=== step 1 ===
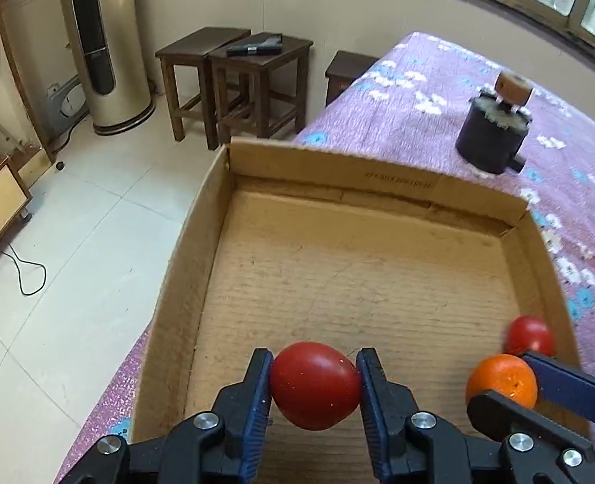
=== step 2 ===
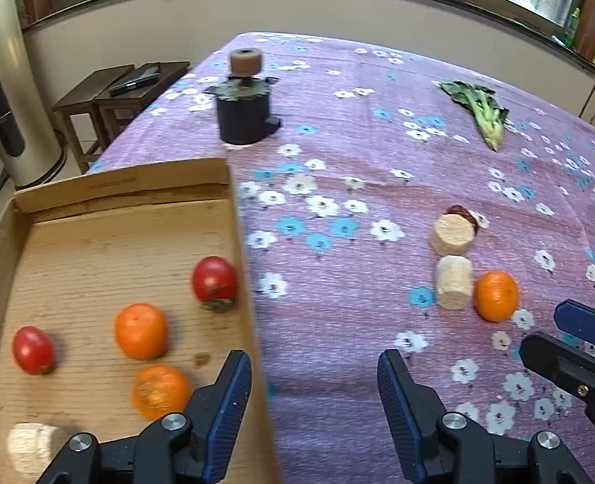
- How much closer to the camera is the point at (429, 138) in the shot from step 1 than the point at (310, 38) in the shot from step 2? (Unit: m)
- 0.286 metres
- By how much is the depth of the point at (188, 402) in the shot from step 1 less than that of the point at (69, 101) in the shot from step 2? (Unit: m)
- 0.930 metres
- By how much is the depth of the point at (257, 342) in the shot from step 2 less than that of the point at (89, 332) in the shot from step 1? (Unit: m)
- 0.742 metres
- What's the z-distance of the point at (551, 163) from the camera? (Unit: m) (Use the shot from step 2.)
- 0.353 metres
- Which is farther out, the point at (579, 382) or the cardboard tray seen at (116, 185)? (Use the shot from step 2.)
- the cardboard tray seen at (116, 185)
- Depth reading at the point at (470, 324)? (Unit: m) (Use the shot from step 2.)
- 0.206 metres
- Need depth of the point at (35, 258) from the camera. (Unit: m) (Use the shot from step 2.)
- 0.211 metres
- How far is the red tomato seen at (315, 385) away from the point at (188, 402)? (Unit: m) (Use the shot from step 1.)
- 0.069 metres
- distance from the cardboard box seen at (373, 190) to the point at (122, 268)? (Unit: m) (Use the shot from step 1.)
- 1.090 metres
